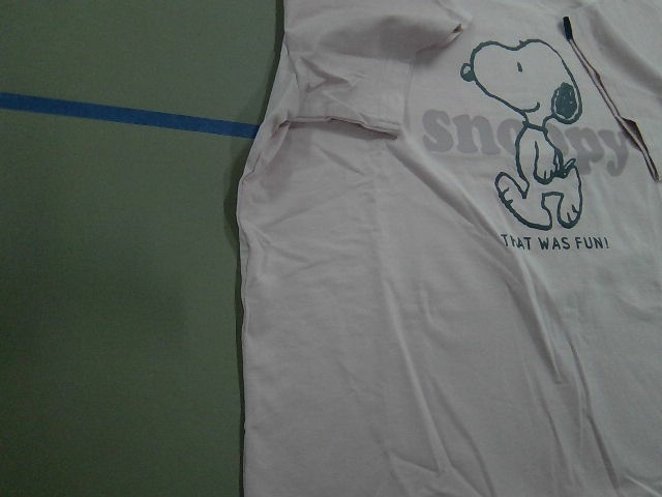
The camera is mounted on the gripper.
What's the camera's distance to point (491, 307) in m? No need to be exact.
0.35 meters
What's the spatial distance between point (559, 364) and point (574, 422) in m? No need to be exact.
0.04 meters
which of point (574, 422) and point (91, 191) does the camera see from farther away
point (574, 422)
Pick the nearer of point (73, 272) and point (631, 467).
point (73, 272)
